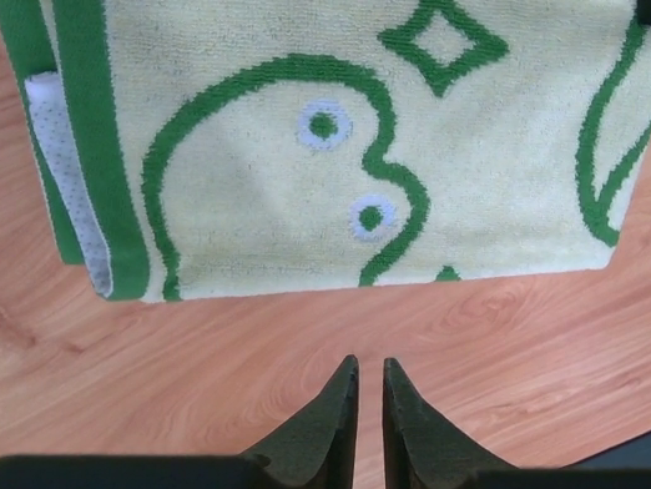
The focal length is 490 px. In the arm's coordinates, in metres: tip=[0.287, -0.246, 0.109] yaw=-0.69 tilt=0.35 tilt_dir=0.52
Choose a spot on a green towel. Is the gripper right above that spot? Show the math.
Green towel: pixel (231, 146)
Where the gripper would land: (349, 258)
Offset right in the picture ≈ -0.044 m
Offset up in the picture ≈ 0.050 m
Picture right, in the arm's axes = (cos(yaw), sin(yaw)) = (cos(-0.69), sin(-0.69)) = (0.771, -0.637)
Picture up, in the arm's axes = (-sin(yaw), cos(yaw)) = (0.637, 0.771)
Move = offset right * picture right + offset up * picture up = -0.044 * (0.771, -0.637) + 0.050 * (0.637, 0.771) = (-0.002, 0.067) m
Goal = tip + move = (0.287, -0.246) + (-0.002, 0.067) = (0.285, -0.179) m
Length of the move = sqrt((-0.002)^2 + 0.067^2) = 0.067 m
Lined up (within 0.02 m)? 0.067 >= 0.02, so no
